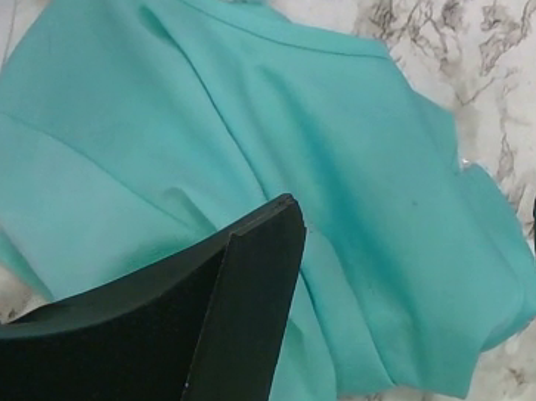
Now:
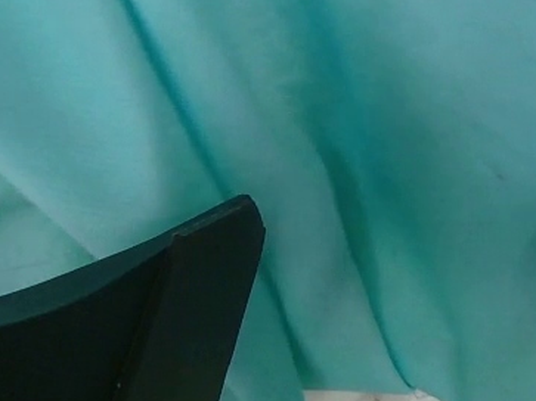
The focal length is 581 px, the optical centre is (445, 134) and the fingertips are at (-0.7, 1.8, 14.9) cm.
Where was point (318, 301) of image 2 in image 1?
[335, 311]
